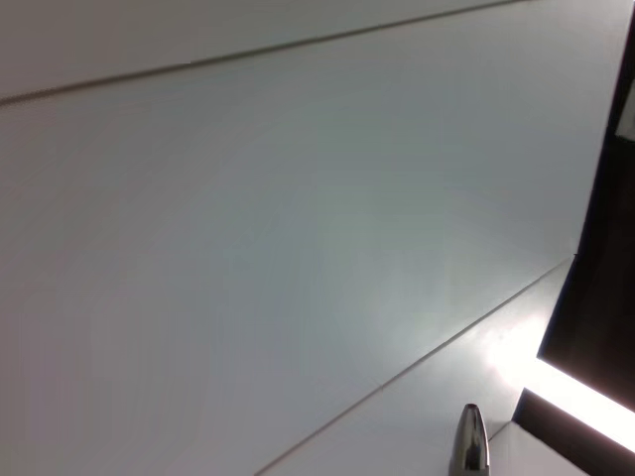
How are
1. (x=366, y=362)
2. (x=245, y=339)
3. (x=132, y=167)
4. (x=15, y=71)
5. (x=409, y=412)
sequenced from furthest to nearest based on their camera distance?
(x=409, y=412)
(x=366, y=362)
(x=245, y=339)
(x=132, y=167)
(x=15, y=71)

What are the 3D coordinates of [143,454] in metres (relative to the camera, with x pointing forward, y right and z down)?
(0.466, -0.128, 0.164)

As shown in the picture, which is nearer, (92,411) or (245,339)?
(92,411)

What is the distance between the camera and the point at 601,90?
2.404 feet

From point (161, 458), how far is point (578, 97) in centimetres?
58.2

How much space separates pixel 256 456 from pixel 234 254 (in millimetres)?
237

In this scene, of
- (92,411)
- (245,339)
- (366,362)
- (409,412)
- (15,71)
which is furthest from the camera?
(409,412)

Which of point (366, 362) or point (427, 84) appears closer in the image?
point (427, 84)

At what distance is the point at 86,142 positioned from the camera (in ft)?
1.09

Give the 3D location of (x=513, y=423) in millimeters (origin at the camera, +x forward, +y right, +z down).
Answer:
(1116, 370, 337)

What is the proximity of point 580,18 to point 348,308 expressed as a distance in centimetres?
38.3

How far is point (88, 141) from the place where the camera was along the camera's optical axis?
1.089ft

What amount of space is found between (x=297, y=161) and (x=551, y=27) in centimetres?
32.3

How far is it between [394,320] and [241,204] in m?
0.28

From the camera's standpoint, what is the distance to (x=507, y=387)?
1006 mm

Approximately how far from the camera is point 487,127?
589 mm

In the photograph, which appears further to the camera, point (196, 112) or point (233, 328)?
point (233, 328)

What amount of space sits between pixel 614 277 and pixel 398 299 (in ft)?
6.19

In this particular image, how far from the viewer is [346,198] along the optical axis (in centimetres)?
49.2

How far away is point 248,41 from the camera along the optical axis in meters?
0.37

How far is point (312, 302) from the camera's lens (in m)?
0.52

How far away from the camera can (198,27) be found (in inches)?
13.75

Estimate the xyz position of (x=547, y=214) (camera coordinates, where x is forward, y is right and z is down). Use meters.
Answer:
(0.781, 0.303, -0.033)
